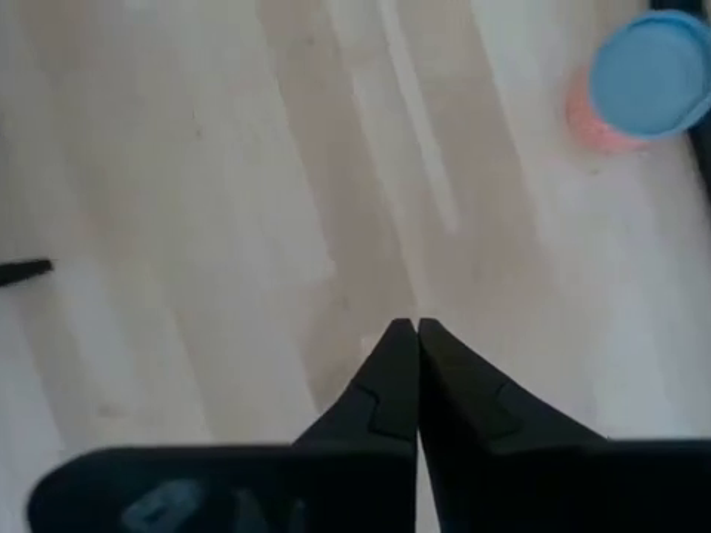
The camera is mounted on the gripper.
Depth to the orange can located at (652, 80), please. Answer in centimetres. Number only.
24.1

From the surface at (685, 210), how far is the orange can located at (652, 80)? Answer in centimetres. Number only.
9.3

What's the depth of the surface at (362, 172) in this frame? Answer in centimetres. Number only.
33.8

Compute the depth of the surface at (345, 147) in camera coordinates. Answer in centimetres. Number only.
33.9

If you stretched a string from the surface at (362, 172) straight to the surface at (554, 273), how long would it be? Answer in centimetres. Number only.
14.7

Compare the surface at (353, 102) with the surface at (80, 79): which one is closer to the camera?
surface at (353, 102)

